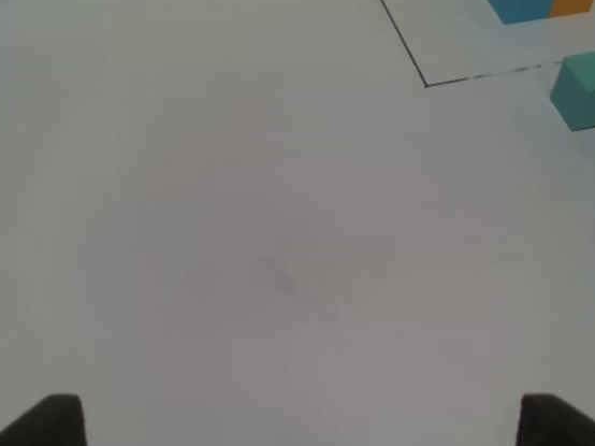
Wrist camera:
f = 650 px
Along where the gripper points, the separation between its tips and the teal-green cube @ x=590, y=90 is 37.1 cm.
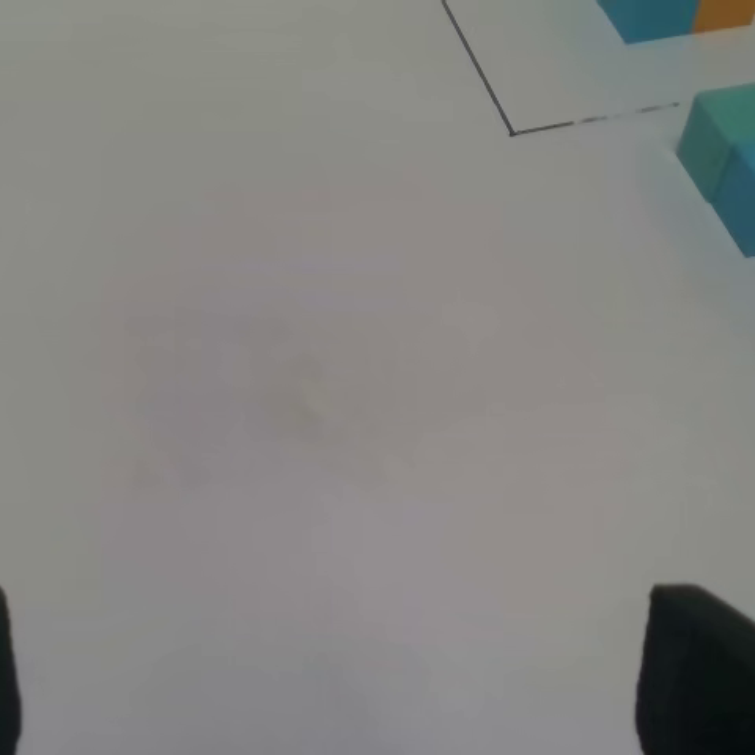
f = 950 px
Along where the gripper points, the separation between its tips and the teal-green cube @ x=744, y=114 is 39.0 cm.
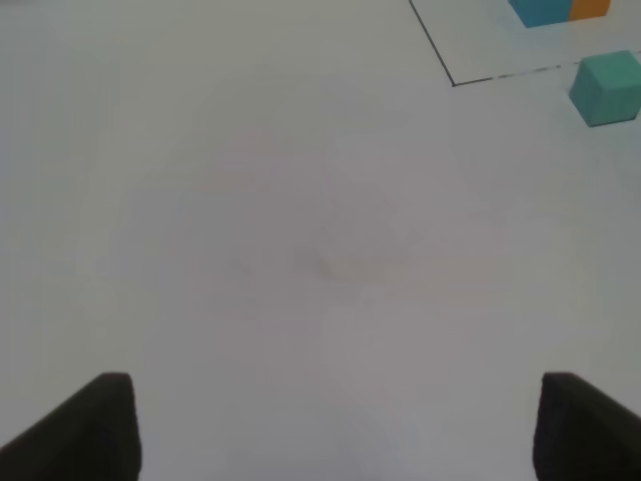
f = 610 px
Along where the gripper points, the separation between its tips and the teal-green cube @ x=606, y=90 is 37.1 cm.
